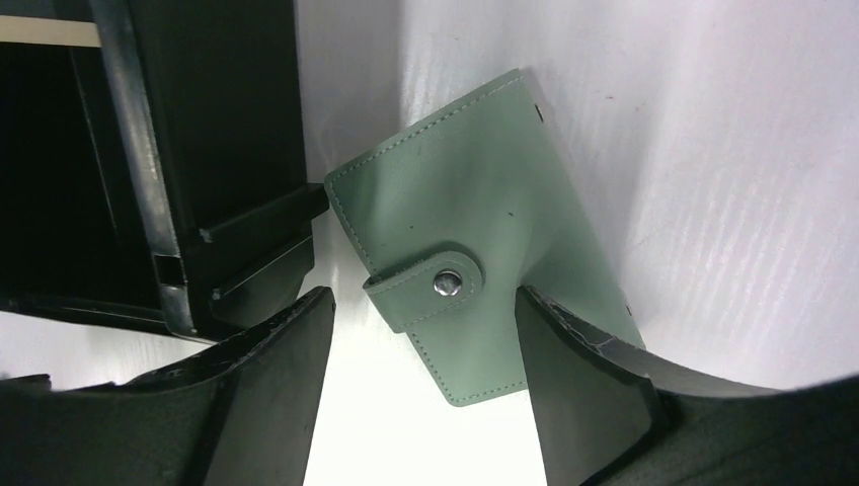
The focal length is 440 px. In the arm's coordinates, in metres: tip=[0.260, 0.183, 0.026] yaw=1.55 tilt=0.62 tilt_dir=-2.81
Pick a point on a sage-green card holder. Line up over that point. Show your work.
Sage-green card holder: at (455, 203)
Where the gripper would land: (426, 288)
Offset right in the picture ≈ 0.008 m
Offset up in the picture ≈ 0.030 m
Picture right, in the arm's axes = (cos(yaw), sin(yaw)) = (cos(1.55), sin(1.55)) = (0.021, 1.000)
Picture up, in the arm's axes = (-sin(yaw), cos(yaw)) = (-1.000, 0.021)
Move = offset right × picture right + offset up × picture up = 0.008 × (0.021, 1.000) + 0.030 × (-1.000, 0.021) = (-0.030, 0.009) m
Target = tip + move = (0.260, 0.183) + (-0.030, 0.009) = (0.230, 0.192) m
Length of the move = √((-0.030)² + 0.009²) = 0.031 m
Lined up already (within 0.02 m)? 0.031 ≥ 0.02, so no
